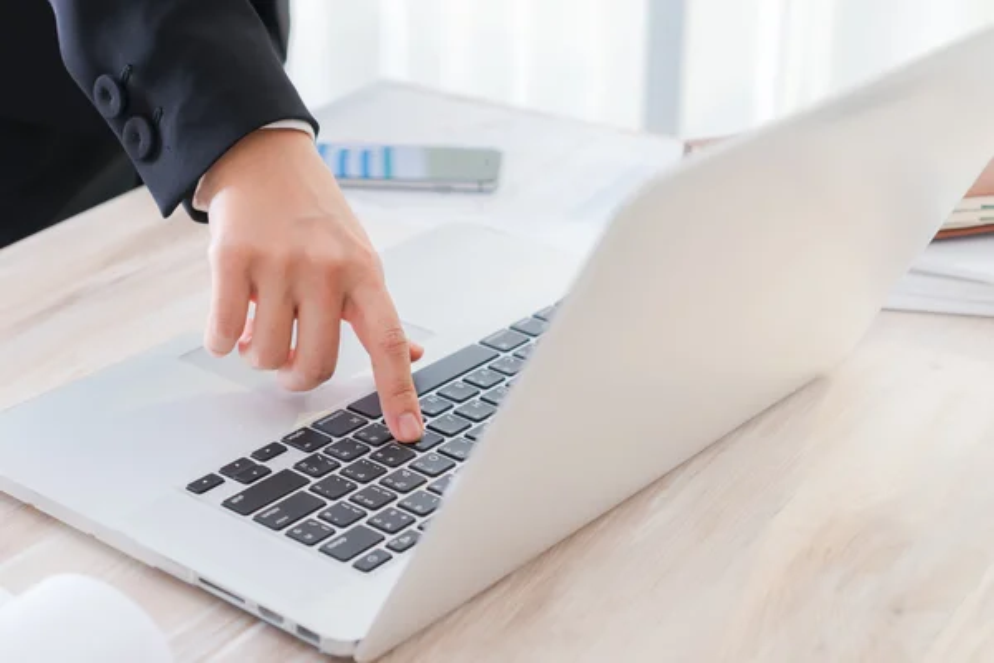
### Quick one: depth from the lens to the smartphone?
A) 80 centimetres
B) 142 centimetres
B

